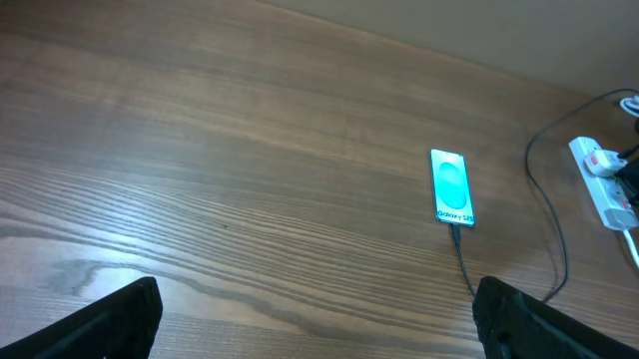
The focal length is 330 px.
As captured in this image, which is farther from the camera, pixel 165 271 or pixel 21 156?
pixel 21 156

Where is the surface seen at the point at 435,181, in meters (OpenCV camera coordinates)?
(0.200, 0.003, 0.559)

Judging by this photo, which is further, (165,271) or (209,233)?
(209,233)

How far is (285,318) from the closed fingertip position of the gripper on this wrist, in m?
0.341

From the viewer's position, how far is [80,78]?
1.685 ft

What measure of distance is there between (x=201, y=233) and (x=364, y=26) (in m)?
0.588

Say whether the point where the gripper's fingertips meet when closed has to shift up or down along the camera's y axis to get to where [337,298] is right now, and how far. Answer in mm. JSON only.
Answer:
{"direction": "down", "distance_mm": 124}

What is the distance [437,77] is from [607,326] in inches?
21.24

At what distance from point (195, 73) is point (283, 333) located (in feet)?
1.485

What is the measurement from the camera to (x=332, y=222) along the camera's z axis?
1.588 ft

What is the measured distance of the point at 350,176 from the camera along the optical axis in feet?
1.749

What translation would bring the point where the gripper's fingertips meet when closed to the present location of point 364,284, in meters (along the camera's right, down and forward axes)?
(0.063, 0.111, 0.352)

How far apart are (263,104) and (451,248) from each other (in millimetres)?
395

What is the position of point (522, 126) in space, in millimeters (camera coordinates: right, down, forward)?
(440, -118, 699)

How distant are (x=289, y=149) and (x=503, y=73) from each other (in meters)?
0.598

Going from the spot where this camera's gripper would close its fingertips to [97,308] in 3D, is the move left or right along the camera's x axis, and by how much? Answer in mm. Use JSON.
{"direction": "left", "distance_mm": 49}

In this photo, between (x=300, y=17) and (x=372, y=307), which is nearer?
(x=372, y=307)

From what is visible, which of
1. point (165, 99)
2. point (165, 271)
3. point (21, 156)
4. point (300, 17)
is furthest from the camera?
point (300, 17)

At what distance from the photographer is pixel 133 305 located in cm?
8.1

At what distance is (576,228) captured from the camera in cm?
58.4

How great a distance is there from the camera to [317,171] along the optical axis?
1.717 ft

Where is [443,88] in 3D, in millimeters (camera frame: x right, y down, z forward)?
(270, -201, 704)

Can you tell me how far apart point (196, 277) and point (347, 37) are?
584mm

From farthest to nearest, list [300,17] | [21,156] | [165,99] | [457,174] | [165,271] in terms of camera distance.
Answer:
[300,17] > [457,174] > [165,99] > [21,156] > [165,271]

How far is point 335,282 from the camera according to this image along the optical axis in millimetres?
440

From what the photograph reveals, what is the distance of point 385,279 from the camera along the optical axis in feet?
1.500

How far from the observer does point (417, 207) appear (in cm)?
53.0
